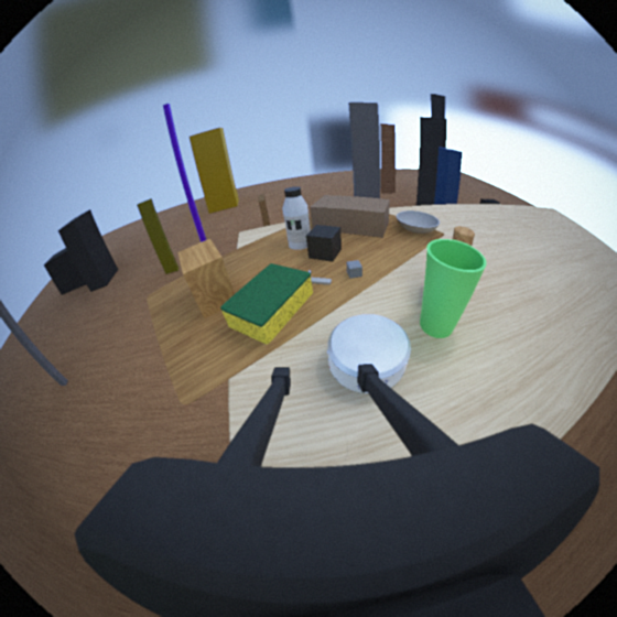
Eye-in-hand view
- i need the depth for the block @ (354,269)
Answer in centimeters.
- 36.7 centimeters
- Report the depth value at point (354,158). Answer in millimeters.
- 1599 millimeters
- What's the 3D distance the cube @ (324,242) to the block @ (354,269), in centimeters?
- 7.3 centimeters
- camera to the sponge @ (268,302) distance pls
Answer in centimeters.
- 29.9 centimeters
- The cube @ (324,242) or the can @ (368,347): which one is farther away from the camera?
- the cube
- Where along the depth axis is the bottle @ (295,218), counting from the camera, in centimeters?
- 42.4 centimeters
